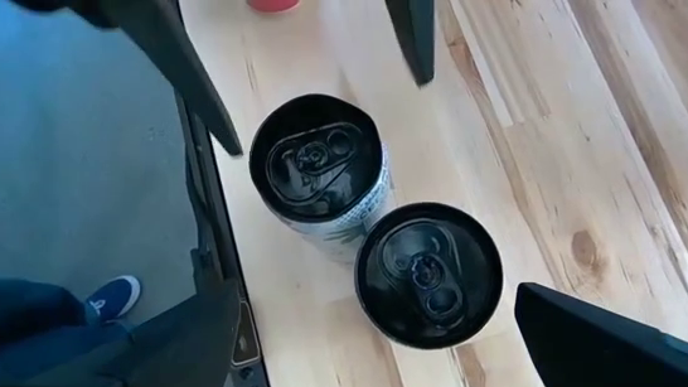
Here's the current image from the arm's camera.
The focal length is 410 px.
(1) If the wrist camera were aimed at the black-topped can at pixel <430, 276>, which way should it pan to aim at the tall silver printed beverage can at pixel <318, 155>, right or left?
a. left b. right
Solution: a
(2) Which side of the black-topped can at pixel <430, 276> is the inner side, facing the tall silver printed beverage can at pixel <318, 155>, in the image, right or left?
a. left b. right
Solution: a
